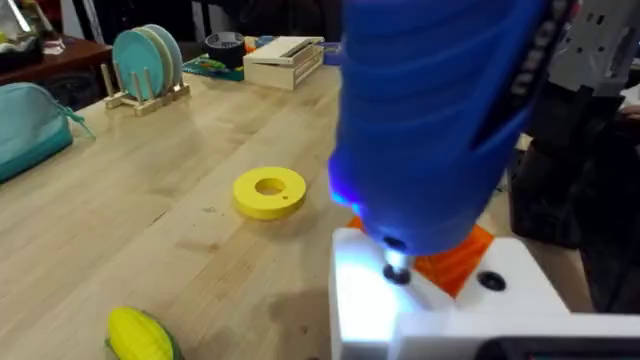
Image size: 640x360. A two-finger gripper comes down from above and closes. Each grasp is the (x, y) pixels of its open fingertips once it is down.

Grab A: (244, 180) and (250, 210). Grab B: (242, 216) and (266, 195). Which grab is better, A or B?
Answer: B

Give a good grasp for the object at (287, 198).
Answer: [[254, 220], [309, 188]]

